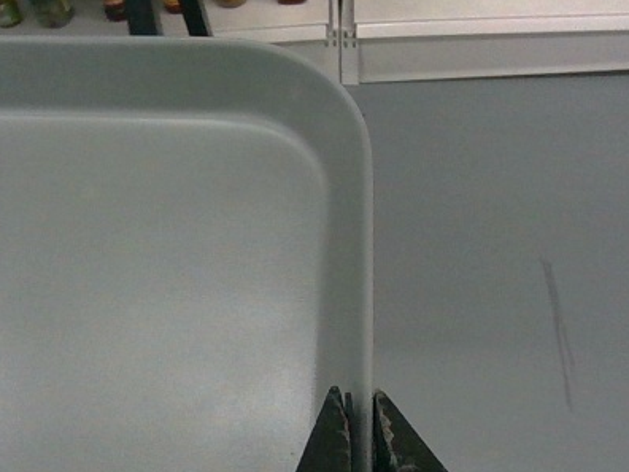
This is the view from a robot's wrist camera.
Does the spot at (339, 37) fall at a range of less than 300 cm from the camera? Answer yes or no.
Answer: Yes
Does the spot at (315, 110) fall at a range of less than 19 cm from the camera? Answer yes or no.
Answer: Yes
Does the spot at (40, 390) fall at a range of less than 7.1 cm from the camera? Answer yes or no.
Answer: No
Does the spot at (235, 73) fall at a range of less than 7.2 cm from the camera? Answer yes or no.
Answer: No
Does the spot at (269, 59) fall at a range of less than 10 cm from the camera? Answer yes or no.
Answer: No
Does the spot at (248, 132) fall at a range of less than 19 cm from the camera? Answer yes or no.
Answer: Yes
